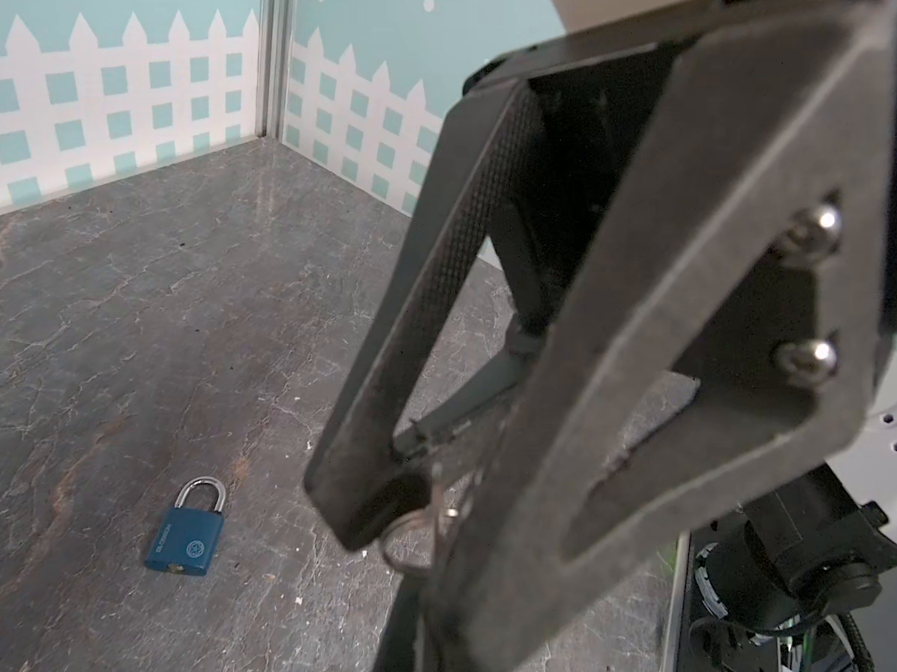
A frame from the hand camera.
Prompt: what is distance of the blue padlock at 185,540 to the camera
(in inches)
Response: 12.7 in

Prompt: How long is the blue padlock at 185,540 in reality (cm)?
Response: 6.7 cm

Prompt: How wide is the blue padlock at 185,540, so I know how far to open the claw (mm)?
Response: 39 mm

